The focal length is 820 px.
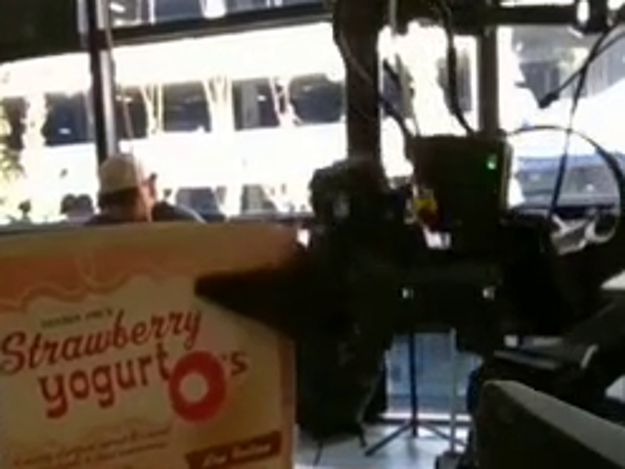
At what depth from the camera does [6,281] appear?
47.4 centimetres

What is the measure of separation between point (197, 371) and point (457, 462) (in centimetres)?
37.2

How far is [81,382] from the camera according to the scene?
1.615 feet

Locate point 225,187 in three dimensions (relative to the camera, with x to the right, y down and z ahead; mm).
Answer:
(-380, -197, 3472)

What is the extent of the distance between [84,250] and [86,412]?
0.335ft

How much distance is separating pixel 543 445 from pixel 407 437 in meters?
3.113

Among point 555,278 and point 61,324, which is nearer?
point 61,324

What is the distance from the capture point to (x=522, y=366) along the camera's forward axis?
60.4cm

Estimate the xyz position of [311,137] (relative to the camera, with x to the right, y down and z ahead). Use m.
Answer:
(-0.022, -0.397, 3.433)

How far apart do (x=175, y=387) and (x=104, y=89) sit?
3.112 metres

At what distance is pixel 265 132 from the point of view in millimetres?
3446

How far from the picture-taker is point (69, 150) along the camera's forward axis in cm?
346.7

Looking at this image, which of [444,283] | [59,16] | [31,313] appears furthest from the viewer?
[59,16]

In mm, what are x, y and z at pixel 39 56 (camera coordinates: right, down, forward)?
(-1189, -777, 3429)

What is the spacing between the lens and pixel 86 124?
345.4 cm

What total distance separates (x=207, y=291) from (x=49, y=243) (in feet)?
0.345

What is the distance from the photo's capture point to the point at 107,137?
3455 mm

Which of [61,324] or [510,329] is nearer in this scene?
[61,324]

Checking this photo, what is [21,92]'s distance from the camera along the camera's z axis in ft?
11.318

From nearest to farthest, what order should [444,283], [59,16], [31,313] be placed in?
[31,313]
[444,283]
[59,16]

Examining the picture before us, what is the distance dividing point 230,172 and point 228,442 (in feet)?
9.777

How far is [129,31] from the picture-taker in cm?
344.0

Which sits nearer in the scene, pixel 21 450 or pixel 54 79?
pixel 21 450
